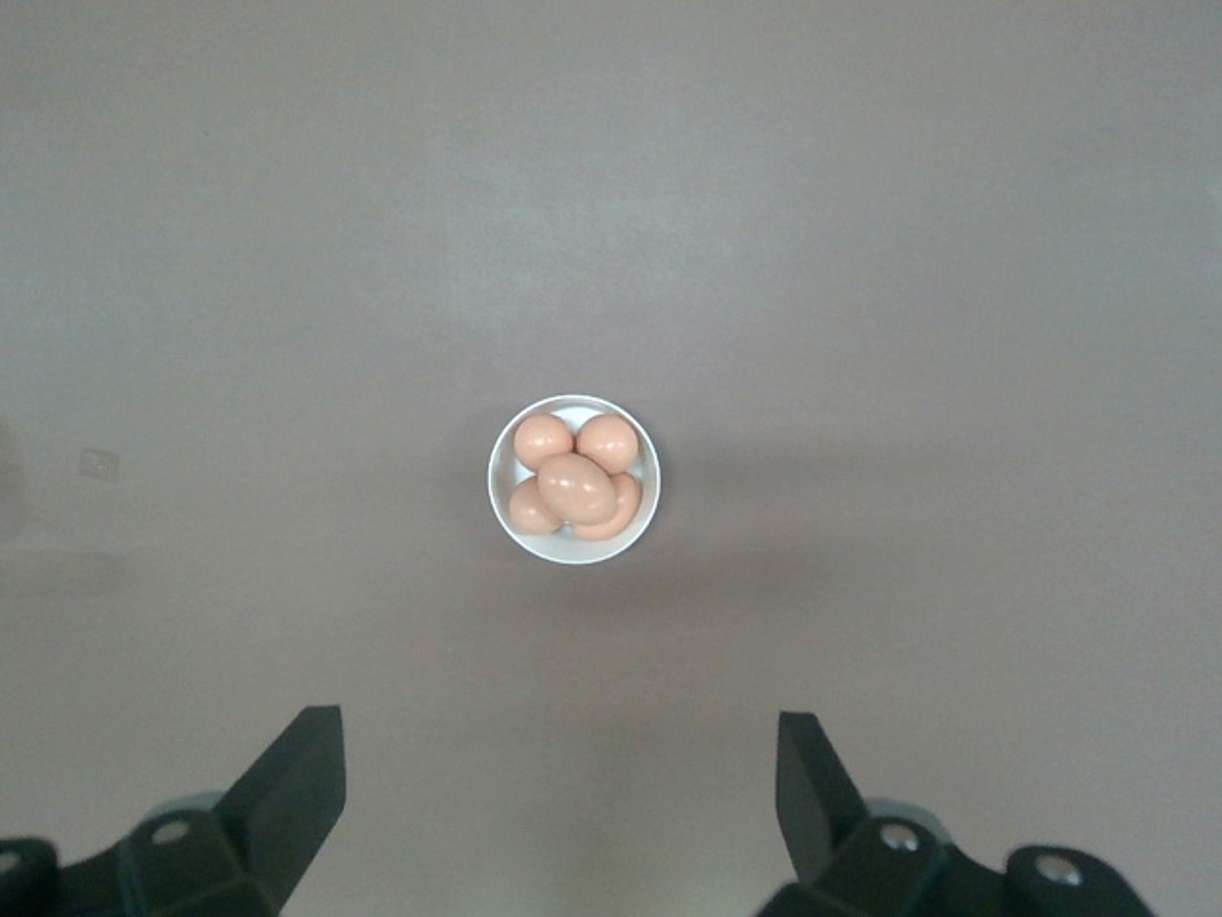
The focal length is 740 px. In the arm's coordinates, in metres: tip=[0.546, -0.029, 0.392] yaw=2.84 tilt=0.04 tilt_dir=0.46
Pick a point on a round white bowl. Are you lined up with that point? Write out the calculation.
Round white bowl: at (506, 501)
Where the gripper would land: (608, 480)
Error right in the picture ≈ -0.073 m
Error up in the picture ≈ -0.020 m
Picture right, in the arm's axes = (cos(yaw), sin(yaw)) = (cos(2.84), sin(2.84)) = (-0.955, 0.297)
Picture up, in the arm's axes = (-sin(yaw), cos(yaw)) = (-0.297, -0.955)
Move = error right · picture right + error up · picture up = -0.073 · (-0.955, 0.297) + (-0.020) · (-0.297, -0.955) = (0.076, -0.003) m
New position = tip + move = (0.546, -0.029) + (0.076, -0.003) = (0.622, -0.032) m
Distance to move = √(0.076² + (-0.003)²) = 0.076 m
Lined up (within 0.02 m)? 0.076 ≥ 0.02, so no
